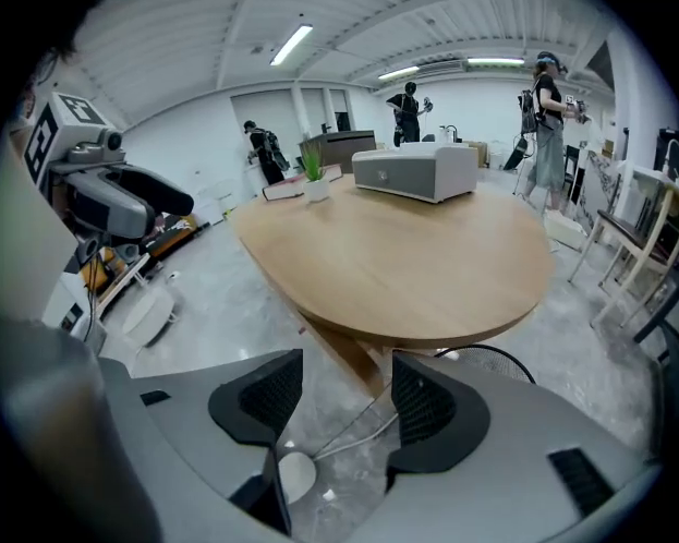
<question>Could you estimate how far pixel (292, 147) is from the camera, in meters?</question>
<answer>About 3.52 m</answer>
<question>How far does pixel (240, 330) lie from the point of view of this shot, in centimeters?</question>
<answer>About 69 cm</answer>
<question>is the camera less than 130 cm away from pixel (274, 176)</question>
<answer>No</answer>
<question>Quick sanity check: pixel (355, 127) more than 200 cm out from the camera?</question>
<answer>Yes</answer>
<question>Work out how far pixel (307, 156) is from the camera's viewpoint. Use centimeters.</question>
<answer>About 31 cm</answer>
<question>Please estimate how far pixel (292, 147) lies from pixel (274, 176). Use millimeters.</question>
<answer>About 1165 mm</answer>
